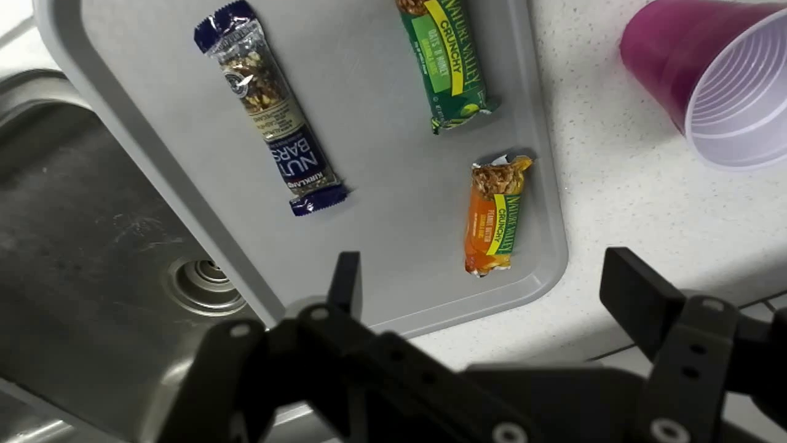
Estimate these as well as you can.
Measured across, the orange bar at (495, 215) comes to 4.3 centimetres.
